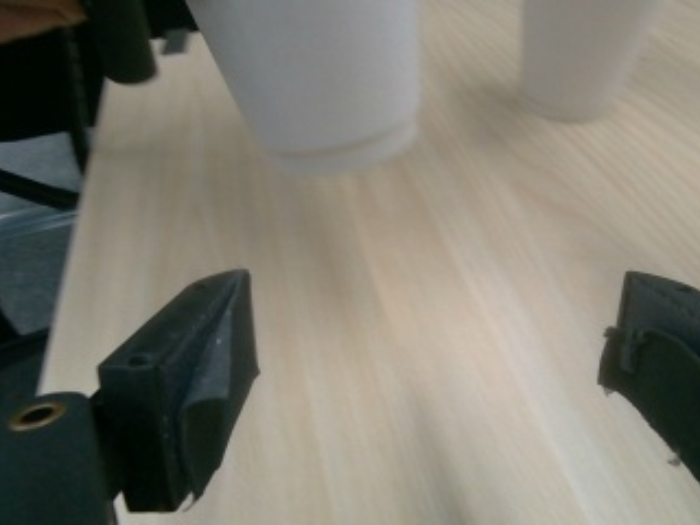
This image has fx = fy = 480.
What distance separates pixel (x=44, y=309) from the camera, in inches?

41.5

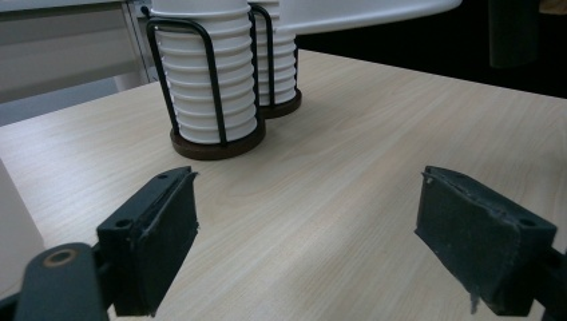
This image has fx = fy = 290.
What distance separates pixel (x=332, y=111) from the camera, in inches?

15.1

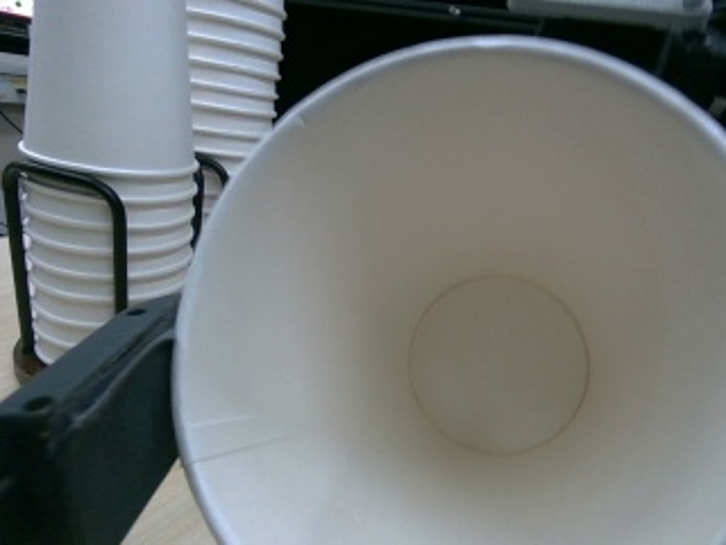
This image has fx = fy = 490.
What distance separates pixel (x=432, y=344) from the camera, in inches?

4.6

